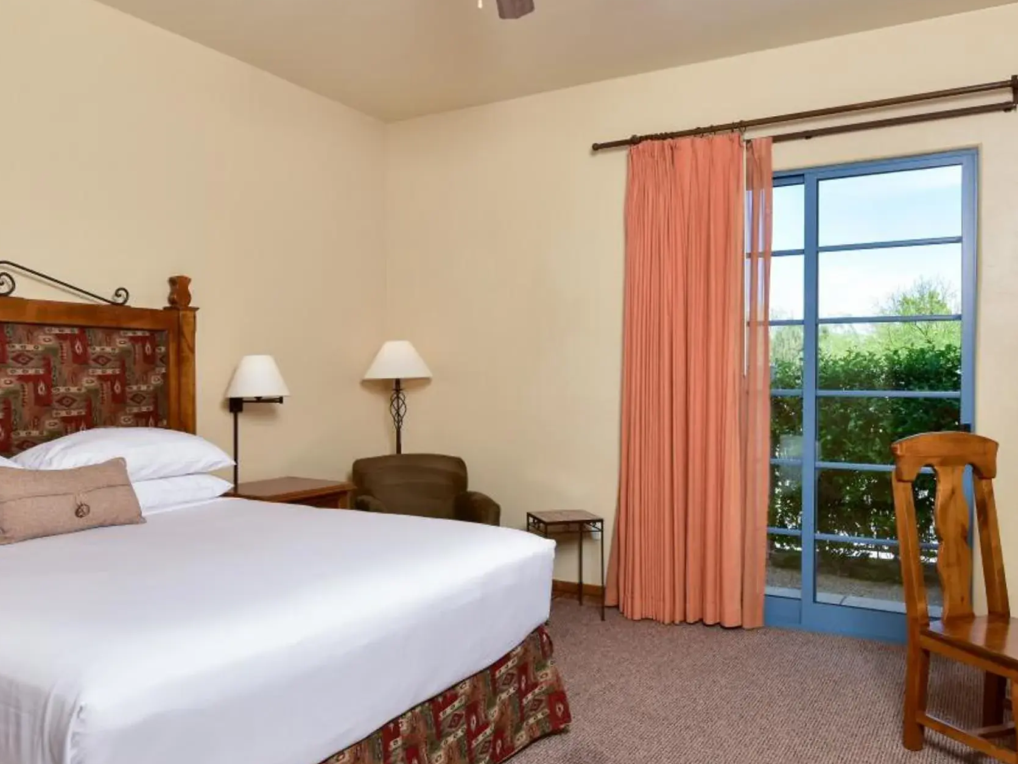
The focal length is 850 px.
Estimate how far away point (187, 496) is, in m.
3.371
